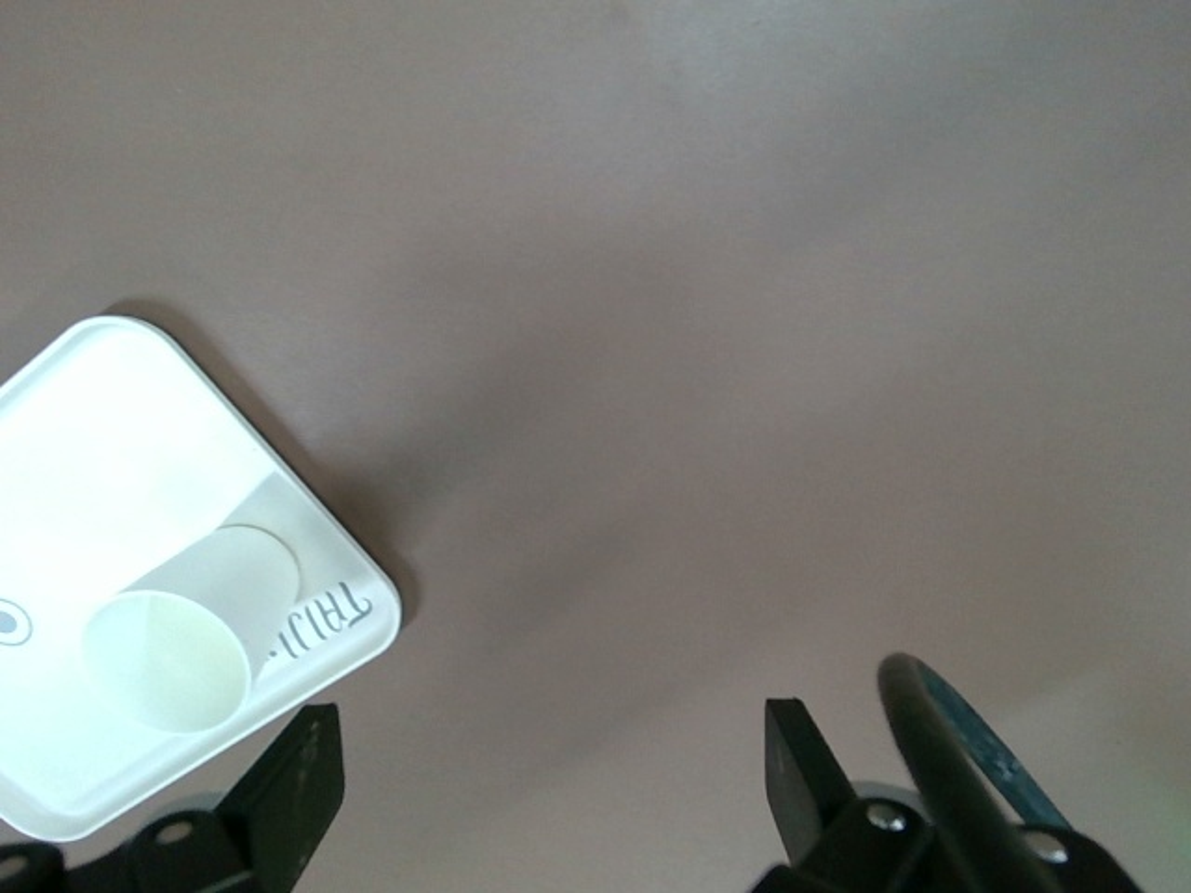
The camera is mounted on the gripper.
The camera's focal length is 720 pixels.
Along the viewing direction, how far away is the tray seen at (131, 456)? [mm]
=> 365
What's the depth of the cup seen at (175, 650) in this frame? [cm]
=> 34.6
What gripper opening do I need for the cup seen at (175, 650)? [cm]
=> 6.7
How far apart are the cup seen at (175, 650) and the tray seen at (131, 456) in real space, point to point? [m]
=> 0.102
